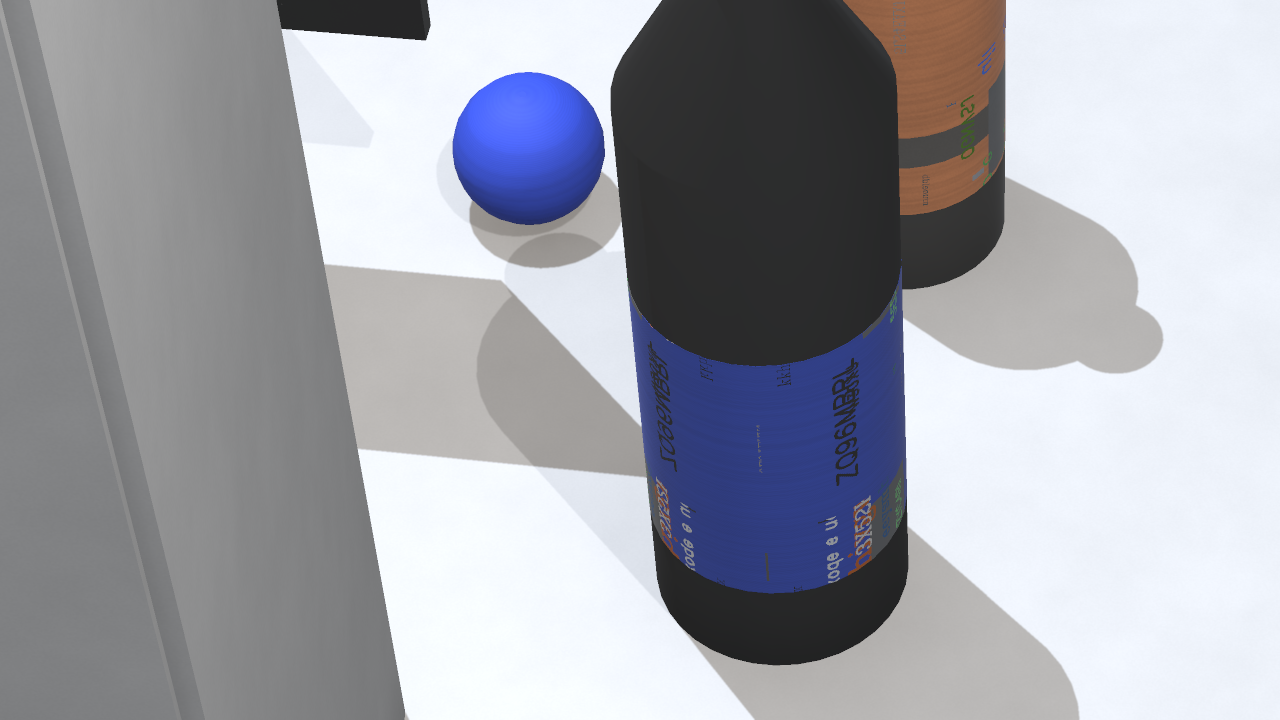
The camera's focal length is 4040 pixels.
measured depth of the ball at [528, 148]: 1.48 m
pixel [1021, 566] depth value: 1.40 m
3D dist the ball at [528, 148] to pixel [1021, 566]: 0.24 m
